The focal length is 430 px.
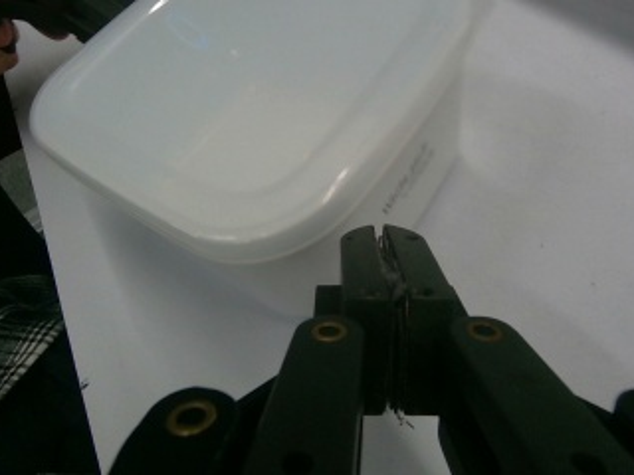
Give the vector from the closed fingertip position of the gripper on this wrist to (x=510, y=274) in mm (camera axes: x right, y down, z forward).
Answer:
(50, 6, 30)

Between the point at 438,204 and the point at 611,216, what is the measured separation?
0.059 meters

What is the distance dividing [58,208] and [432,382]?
207mm

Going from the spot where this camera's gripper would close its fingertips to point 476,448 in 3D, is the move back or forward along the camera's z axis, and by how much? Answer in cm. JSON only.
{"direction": "back", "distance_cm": 5.1}

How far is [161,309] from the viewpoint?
173 millimetres

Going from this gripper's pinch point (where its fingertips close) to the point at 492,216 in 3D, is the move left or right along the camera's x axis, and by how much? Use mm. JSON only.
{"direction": "right", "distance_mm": 49}

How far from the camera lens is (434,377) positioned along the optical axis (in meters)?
0.075

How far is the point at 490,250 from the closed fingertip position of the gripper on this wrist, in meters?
0.058

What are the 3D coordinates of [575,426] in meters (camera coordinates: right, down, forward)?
(0.030, 0.022, 0.048)

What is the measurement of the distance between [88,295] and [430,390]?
0.526ft

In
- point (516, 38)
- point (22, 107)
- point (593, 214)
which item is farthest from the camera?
point (22, 107)

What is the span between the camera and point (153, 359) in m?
0.163

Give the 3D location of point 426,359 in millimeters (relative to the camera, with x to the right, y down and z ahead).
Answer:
(19, 21, 75)

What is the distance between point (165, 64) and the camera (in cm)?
14.4

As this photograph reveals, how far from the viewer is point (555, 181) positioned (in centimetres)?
15.4

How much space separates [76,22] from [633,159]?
0.225 m

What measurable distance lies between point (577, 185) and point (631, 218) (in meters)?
0.021

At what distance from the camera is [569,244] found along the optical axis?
0.141 metres

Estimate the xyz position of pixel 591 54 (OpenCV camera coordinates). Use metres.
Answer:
(0.119, -0.080, 0.179)

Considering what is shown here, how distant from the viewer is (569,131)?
0.534ft

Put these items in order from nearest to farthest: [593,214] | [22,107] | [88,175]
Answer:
[88,175] → [593,214] → [22,107]

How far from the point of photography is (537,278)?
139 mm

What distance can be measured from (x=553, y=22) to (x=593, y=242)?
117 mm

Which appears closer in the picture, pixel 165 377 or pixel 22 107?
pixel 165 377

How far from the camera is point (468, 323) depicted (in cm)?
7.0

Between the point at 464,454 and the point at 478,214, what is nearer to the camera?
the point at 464,454

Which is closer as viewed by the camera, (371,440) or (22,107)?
(371,440)
